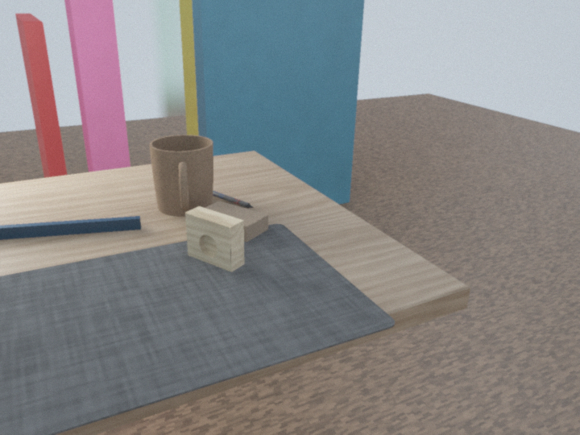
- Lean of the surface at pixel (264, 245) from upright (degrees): 90
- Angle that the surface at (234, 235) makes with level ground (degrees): 90
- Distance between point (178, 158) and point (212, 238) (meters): 0.140
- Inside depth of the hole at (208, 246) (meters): 0.007
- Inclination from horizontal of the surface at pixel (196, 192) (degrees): 87
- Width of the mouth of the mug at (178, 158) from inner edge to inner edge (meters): 0.075
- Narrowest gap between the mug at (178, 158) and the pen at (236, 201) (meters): 0.011
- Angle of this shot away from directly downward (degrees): 66
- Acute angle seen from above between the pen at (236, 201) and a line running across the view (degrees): 39
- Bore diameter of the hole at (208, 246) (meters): 0.026
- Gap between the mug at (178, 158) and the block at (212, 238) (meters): 0.058
